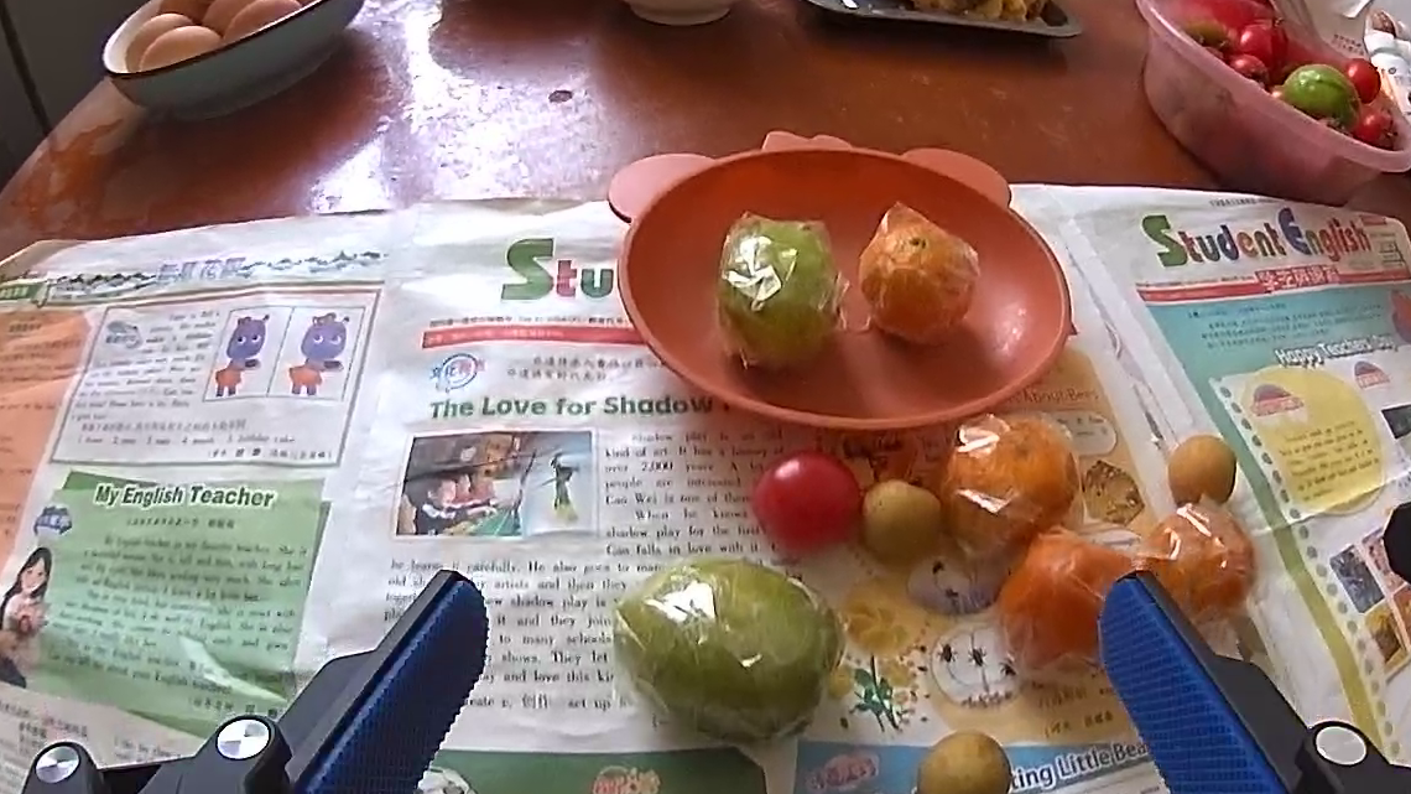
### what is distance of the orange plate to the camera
25.1 centimeters or so.

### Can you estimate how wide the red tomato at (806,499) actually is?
Probably around 2.9 centimeters.

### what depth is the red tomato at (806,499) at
The red tomato at (806,499) sits about 20.0 centimeters away.

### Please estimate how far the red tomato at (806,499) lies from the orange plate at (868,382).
Best guess: 6.3 centimeters.

